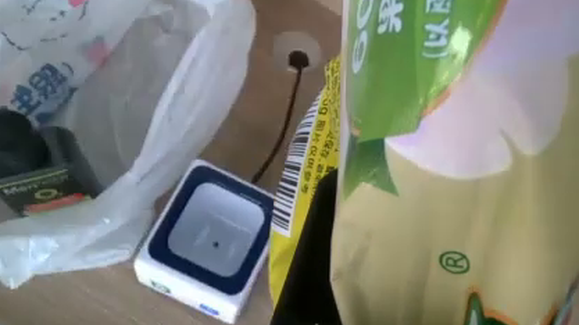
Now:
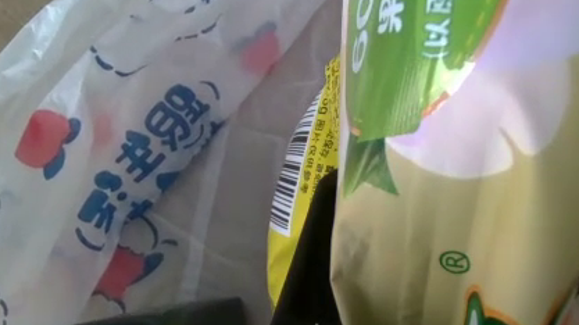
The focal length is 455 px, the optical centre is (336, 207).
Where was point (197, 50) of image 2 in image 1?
[59, 44]
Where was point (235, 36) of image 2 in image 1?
[80, 38]
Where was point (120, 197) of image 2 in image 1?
hidden
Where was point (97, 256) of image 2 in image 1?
hidden
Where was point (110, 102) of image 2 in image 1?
[10, 64]
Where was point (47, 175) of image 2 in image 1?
out of view
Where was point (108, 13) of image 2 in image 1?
[12, 17]
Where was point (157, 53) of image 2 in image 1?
[36, 42]
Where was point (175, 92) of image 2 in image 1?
[46, 66]
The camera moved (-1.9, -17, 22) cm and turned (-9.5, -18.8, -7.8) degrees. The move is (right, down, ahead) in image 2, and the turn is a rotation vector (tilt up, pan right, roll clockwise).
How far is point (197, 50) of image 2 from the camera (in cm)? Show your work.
Match in image 1: (59, 44)
Lens distortion: small
Without the rotation = (59, 44) rotated by (9.5, 18.8, 7.8) degrees = (249, -46)
Shift in y = -46 − 50 = -96 px
Pixels from centre = -46 − 207 = -253 px
Depth = (focal length × move down − pixels from centre × move ahead) / shift = (455 × (-17) − (-253) × 22) / (-96) = (-7735 − (-5566)) / (-96) = -2169 / (-96) = 22.6 cm
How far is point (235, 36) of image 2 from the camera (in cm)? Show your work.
Match in image 1: (80, 38)
Lens distortion: small
Without the rotation = (80, 38) rotated by (9.5, 18.8, 7.8) degrees = (267, -52)
Shift in y = -52 − 36 = -88 px
Pixels from centre = -52 − 207 = -259 px
Depth = (focal length × move down − pixels from centre × move ahead) / shift = (455 × (-17) − (-259) × 22) / (-88) = (-7735 − (-5698)) / (-88) = -2037 / (-88) = 23.1 cm
